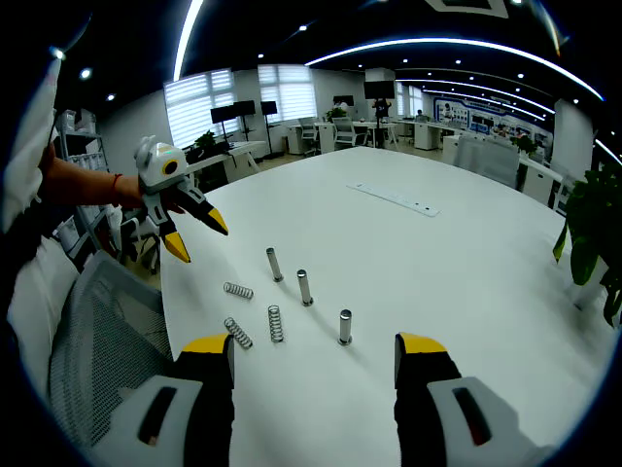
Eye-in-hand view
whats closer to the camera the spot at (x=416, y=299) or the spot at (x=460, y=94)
the spot at (x=416, y=299)

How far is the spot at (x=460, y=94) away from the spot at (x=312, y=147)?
5.95 meters

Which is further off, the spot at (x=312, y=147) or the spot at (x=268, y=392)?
the spot at (x=312, y=147)

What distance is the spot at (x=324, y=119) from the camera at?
4.37 meters

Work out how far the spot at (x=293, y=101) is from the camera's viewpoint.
4.38 meters

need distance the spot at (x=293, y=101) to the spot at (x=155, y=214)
5.46 meters

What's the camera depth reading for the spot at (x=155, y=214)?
0.23 meters

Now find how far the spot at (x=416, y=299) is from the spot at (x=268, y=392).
0.23 meters

